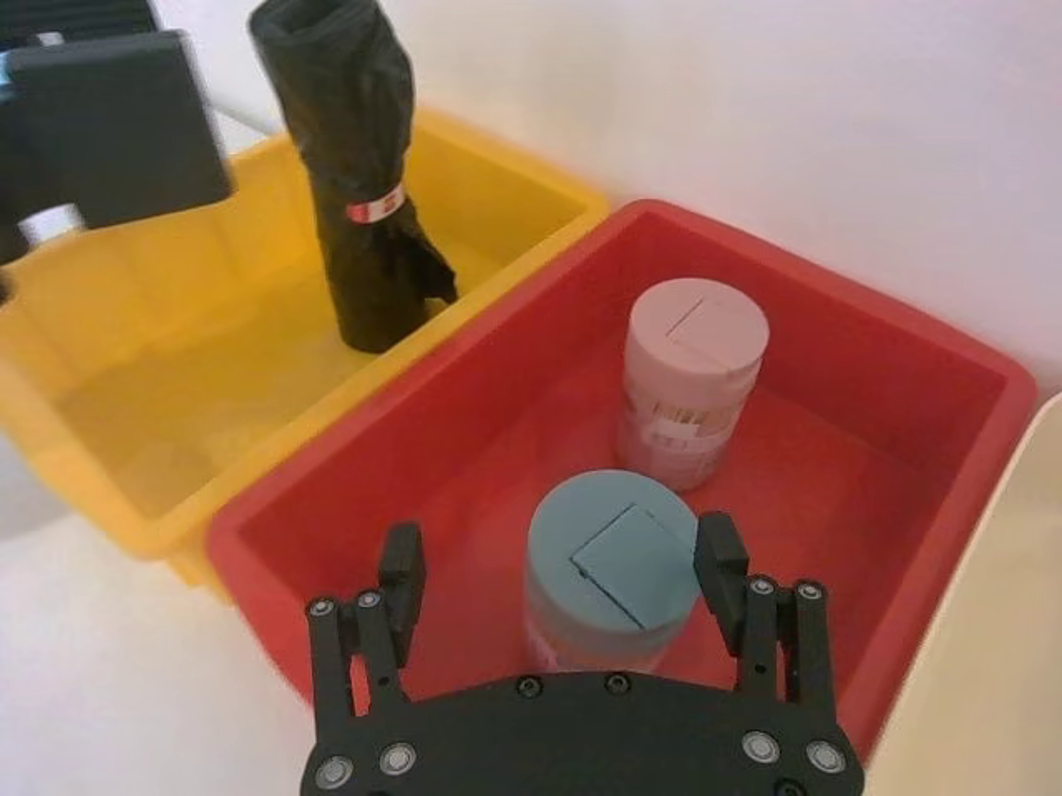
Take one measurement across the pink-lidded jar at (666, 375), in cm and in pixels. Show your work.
Physical size ≈ 4.6 cm
Edge pixels: (623, 361), (745, 401)
Size in the image = √((745 - 623)² + (401 - 361)²) = 128 px
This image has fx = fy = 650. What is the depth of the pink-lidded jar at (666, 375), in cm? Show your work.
Distance = focal length · physical size / size in the image = 650 · 4.6 / 128 = 23.4 cm
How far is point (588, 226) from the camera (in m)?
0.293
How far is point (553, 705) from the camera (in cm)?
10.5
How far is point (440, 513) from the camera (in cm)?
27.3
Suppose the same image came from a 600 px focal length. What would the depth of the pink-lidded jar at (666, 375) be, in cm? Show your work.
Distance = focal length · physical size / size in the image = 600 · 4.6 / 128 = 21.6 cm
